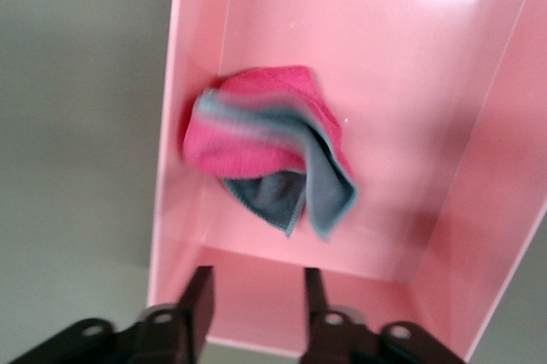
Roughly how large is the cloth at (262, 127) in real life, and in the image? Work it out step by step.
True span ≈ 15.1 cm
Edges: (210, 88), (355, 197)
Apparent span = √((355 − 210)² + (197 − 88)²) = 181 px
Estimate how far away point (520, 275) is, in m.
0.36
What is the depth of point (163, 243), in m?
0.27
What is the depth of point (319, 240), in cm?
36.1
